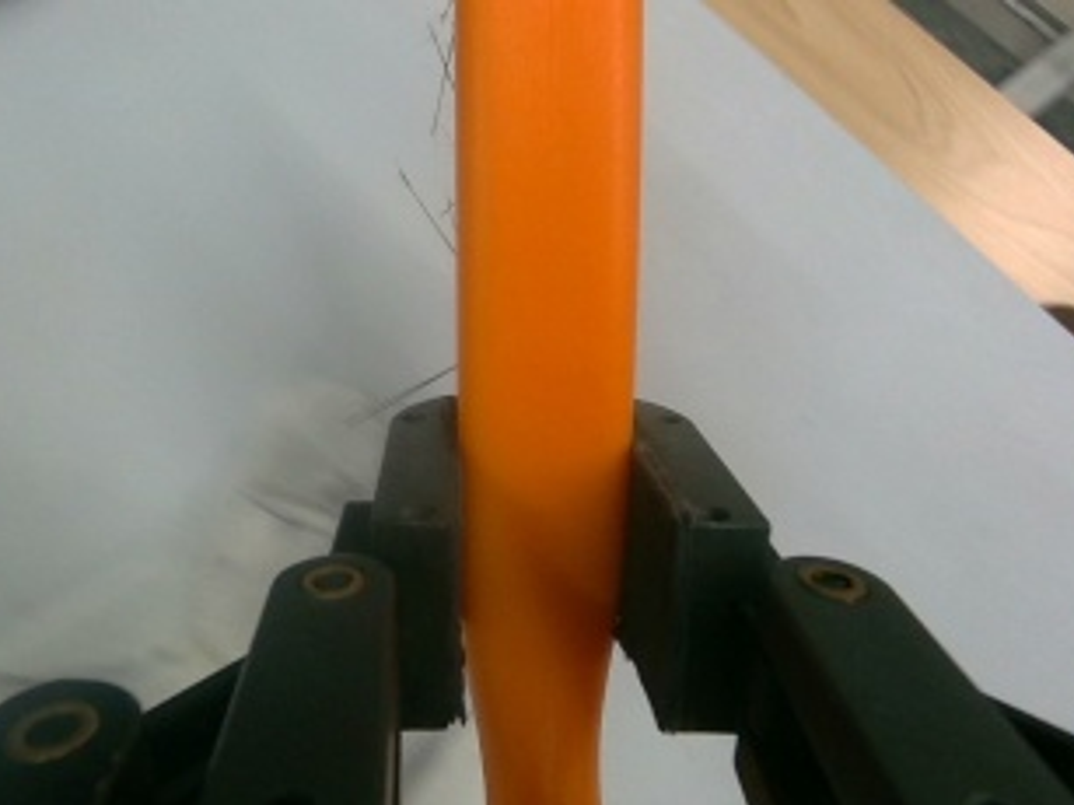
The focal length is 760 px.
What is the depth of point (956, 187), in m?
0.293
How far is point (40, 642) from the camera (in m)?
0.179
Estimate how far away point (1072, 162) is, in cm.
30.7
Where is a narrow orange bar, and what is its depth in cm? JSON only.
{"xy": [547, 50], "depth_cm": 8.1}
